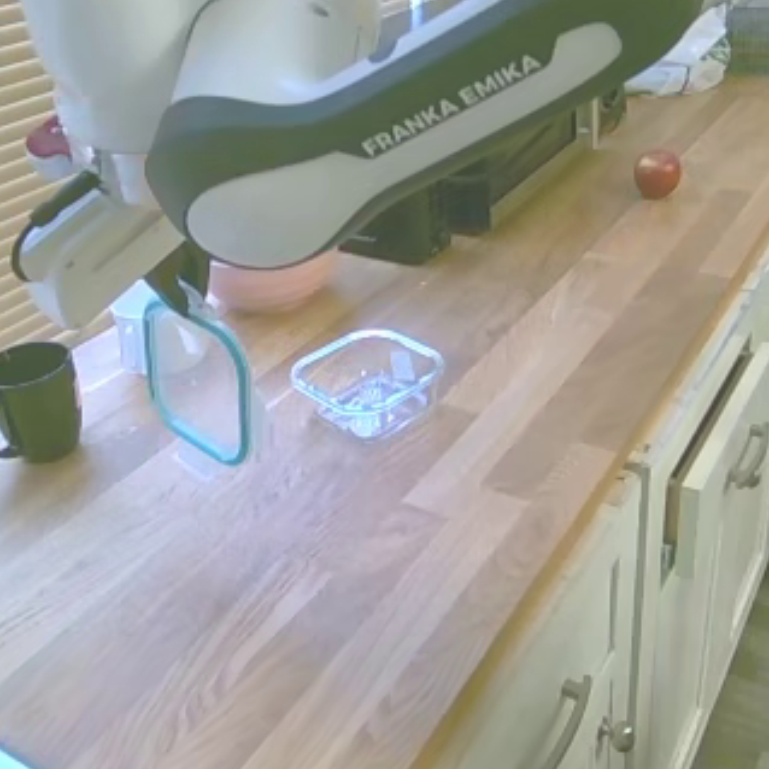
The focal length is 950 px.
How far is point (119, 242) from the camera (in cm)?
58.3
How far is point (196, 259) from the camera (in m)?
0.68
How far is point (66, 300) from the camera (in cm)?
56.8
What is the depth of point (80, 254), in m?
0.55
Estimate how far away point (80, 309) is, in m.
0.58
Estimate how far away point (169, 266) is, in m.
0.66
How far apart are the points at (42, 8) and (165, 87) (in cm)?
6.8
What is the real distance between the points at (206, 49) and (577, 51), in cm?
18.1
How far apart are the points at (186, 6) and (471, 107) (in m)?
0.17
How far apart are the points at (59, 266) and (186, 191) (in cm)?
16.4
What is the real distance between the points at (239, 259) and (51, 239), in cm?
15.6
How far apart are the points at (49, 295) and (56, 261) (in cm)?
3.5
